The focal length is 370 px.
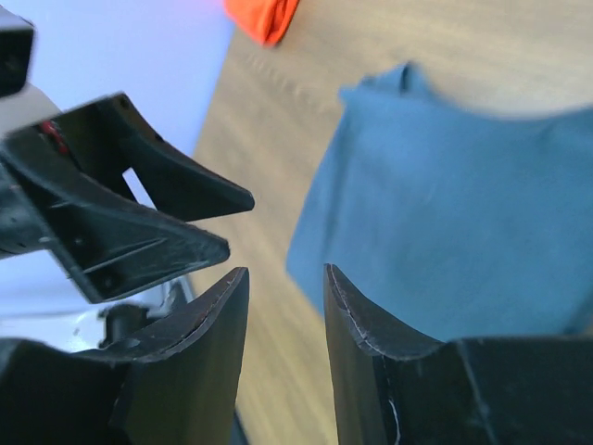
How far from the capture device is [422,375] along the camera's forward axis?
0.135ft

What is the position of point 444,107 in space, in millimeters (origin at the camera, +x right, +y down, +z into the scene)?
(112, -91, 280)

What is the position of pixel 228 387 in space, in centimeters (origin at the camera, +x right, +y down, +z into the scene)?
(-2.0, 4.7, 10.5)

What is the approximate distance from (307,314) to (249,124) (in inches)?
11.51

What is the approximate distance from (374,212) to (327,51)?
203 mm

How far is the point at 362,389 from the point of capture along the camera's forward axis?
0.201 feet

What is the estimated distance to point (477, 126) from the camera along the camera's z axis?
25.8 centimetres

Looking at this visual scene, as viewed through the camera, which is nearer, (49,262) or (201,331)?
(201,331)

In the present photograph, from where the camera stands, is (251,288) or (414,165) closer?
(414,165)

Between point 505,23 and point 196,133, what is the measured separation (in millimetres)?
593

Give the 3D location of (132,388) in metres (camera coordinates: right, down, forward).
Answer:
(-0.023, 0.022, 0.050)

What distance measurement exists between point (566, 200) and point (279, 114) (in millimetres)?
343

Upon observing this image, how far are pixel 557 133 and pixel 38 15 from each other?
2.181 ft

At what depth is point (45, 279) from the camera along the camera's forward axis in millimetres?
790

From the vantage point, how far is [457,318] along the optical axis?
0.247m

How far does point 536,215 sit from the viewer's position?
21.7cm

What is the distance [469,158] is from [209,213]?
0.192m

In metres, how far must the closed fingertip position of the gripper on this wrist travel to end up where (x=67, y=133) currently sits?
0.151

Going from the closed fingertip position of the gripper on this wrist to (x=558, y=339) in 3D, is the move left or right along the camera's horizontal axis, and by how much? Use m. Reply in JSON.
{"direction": "right", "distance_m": 0.029}

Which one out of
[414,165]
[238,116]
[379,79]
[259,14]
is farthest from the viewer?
[238,116]

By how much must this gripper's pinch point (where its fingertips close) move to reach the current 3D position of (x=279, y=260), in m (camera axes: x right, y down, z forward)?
(-0.018, 0.024, 0.293)

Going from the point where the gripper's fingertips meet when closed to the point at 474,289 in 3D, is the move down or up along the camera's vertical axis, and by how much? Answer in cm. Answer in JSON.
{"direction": "down", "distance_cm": 2.3}

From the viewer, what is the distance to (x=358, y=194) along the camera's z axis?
0.337 m

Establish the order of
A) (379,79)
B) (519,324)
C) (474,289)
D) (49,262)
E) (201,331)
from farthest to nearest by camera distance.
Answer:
(49,262) → (379,79) → (474,289) → (519,324) → (201,331)

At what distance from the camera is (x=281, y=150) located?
46.0 cm

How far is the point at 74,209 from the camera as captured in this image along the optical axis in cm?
18.5

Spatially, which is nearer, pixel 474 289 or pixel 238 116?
pixel 474 289
